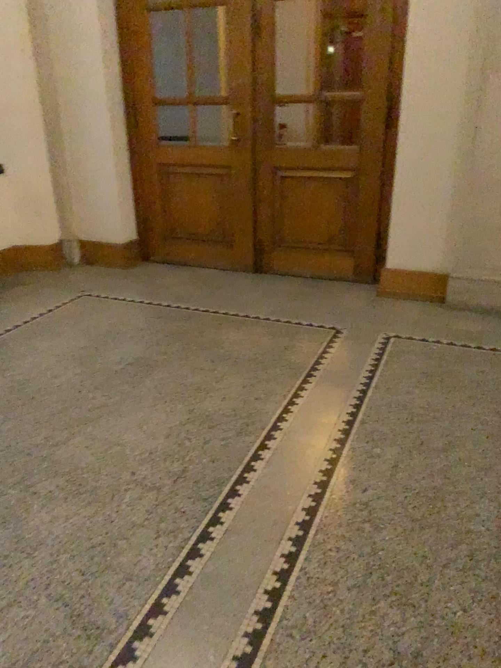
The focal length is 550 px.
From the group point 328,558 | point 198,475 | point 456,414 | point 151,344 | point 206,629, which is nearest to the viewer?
point 206,629

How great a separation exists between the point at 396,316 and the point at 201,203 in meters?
2.01

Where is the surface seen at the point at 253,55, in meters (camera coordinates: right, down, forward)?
(0.03, -2.08, 4.22)

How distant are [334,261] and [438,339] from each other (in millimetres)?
1352

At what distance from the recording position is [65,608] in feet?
5.50

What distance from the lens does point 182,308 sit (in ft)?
13.4

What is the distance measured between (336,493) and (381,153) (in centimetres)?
285

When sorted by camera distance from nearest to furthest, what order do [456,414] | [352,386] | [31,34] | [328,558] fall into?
[328,558] → [456,414] → [352,386] → [31,34]

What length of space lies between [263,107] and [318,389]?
251cm

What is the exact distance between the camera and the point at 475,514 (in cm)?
201

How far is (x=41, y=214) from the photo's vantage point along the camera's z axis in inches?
195

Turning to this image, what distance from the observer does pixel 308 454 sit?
2385 mm

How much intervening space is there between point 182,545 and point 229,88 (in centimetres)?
364

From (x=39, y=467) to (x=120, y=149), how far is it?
131 inches

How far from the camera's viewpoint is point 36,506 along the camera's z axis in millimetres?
2094

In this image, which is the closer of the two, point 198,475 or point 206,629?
point 206,629

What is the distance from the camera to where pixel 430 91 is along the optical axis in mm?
3625

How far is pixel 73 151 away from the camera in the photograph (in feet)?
15.7

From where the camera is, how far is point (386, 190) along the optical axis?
4.22m

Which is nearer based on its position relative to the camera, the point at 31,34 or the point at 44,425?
the point at 44,425

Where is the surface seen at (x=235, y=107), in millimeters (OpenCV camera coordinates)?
(-117, -1757, 4410)

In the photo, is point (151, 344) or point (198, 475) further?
point (151, 344)

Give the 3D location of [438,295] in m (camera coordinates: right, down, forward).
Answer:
(1.37, -0.23, 3.99)
